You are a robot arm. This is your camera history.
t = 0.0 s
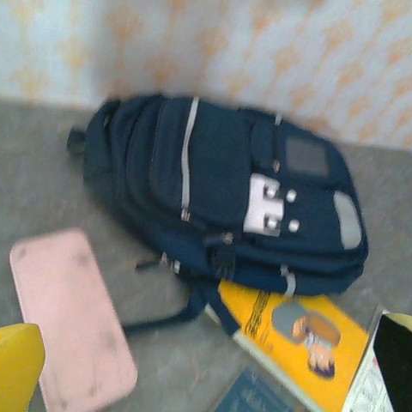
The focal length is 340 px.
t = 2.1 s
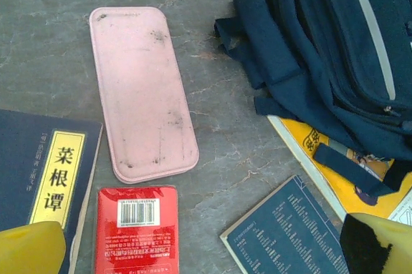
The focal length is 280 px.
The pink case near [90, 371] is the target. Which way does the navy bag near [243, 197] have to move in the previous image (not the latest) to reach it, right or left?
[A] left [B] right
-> [A]
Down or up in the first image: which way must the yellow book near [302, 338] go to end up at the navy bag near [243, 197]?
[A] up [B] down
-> [A]
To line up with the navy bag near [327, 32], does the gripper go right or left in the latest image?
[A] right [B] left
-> [A]
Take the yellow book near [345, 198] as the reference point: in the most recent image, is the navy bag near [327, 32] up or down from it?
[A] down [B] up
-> [B]
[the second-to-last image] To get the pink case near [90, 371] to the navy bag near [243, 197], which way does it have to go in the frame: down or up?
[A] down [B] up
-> [B]
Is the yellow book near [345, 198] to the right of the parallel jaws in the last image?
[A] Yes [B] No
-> [A]
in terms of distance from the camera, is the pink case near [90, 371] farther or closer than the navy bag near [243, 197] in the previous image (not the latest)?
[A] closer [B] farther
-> [A]
